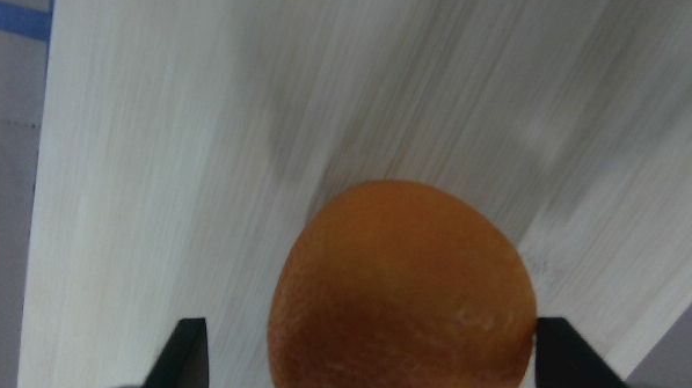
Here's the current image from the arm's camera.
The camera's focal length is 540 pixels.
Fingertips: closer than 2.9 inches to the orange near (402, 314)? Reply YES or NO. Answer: YES
